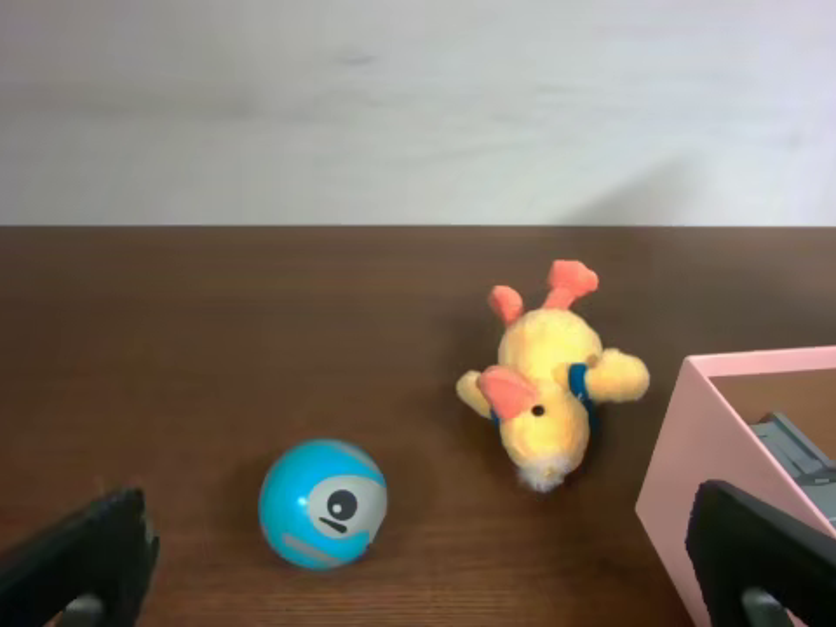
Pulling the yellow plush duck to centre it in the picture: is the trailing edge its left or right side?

right

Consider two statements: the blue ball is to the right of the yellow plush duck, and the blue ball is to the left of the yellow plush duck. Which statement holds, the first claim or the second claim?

the second claim

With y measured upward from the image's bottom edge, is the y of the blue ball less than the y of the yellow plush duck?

yes

